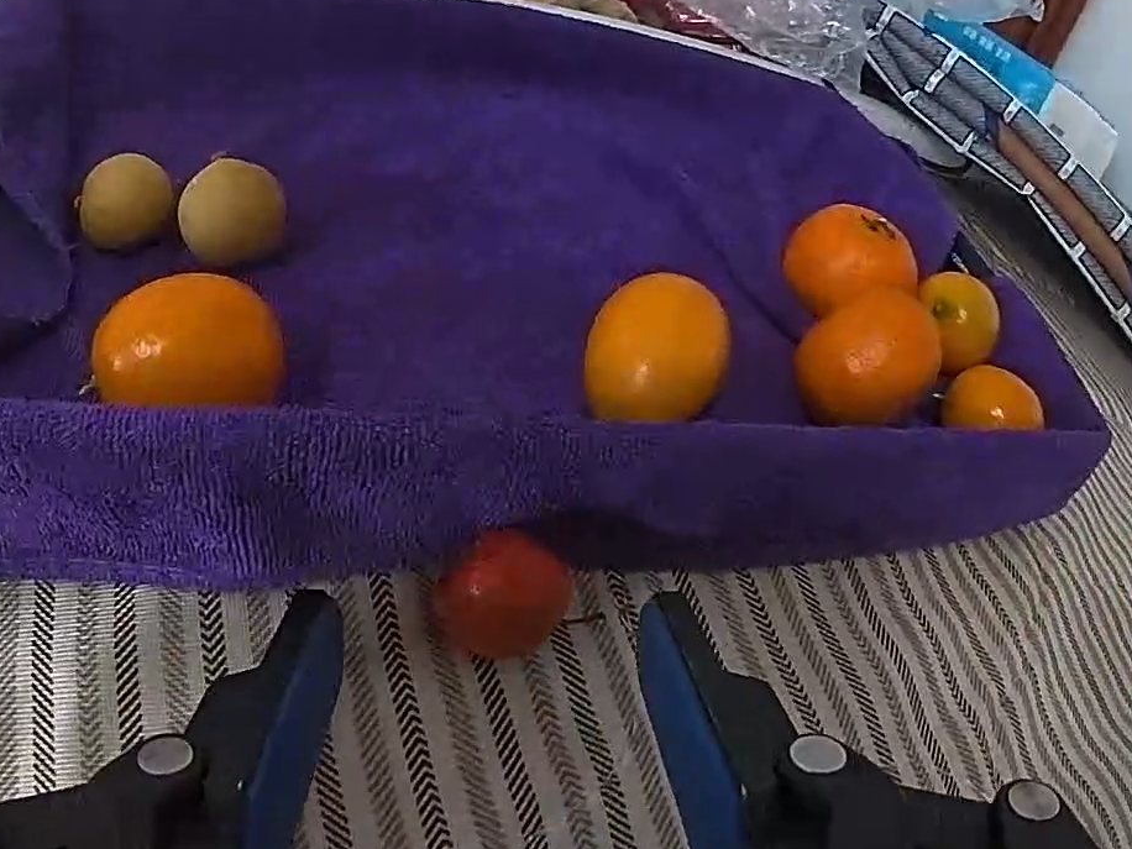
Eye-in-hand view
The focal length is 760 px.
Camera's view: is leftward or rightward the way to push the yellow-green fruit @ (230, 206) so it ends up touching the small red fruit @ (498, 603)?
Rightward
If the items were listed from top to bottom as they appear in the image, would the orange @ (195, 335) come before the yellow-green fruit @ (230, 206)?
No
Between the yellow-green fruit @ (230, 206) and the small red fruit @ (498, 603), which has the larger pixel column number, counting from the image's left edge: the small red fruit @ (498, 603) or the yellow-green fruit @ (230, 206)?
The small red fruit
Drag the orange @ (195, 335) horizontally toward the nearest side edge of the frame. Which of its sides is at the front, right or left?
Left
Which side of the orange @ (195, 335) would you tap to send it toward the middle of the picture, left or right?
Left
